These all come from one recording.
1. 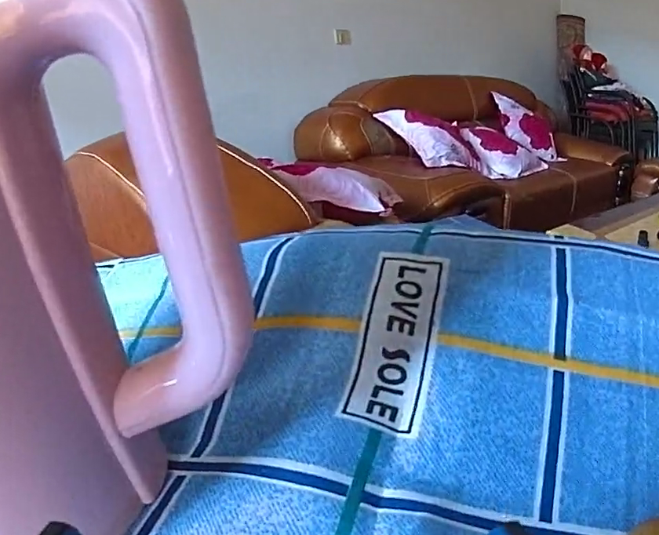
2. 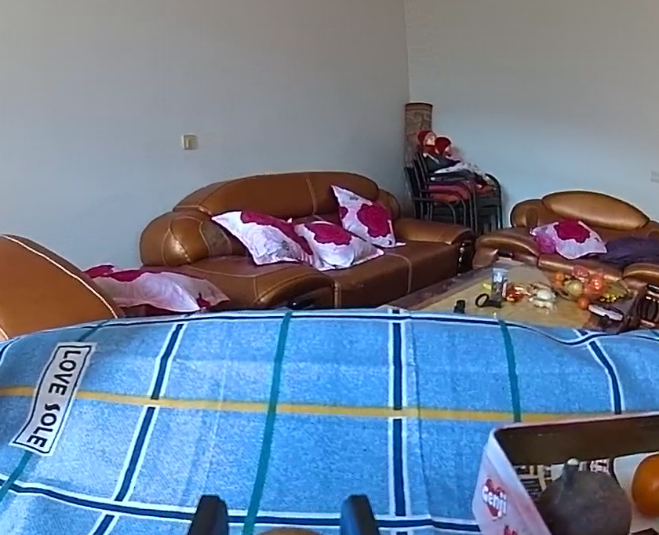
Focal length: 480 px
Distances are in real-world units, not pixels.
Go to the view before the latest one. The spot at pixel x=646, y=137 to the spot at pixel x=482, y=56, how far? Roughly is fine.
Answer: 5 ft
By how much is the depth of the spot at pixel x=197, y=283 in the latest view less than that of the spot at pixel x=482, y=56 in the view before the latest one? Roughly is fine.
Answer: 5 ft
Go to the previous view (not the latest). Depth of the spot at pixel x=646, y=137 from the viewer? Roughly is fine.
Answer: 10 ft
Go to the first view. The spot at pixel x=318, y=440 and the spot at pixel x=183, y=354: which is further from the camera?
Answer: The spot at pixel x=318, y=440
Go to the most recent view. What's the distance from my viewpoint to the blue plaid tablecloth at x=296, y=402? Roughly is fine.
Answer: 1 ft
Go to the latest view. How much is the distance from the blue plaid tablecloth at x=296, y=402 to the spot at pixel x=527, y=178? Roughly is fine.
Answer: 14 ft
